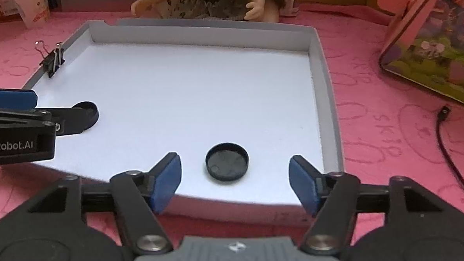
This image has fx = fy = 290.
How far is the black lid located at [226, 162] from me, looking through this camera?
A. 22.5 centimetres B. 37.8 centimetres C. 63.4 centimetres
A
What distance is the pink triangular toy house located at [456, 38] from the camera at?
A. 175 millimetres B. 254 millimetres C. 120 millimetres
B
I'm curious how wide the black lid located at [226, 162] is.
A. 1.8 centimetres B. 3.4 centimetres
B
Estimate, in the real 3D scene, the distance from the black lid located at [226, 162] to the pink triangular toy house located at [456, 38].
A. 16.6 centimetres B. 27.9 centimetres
B
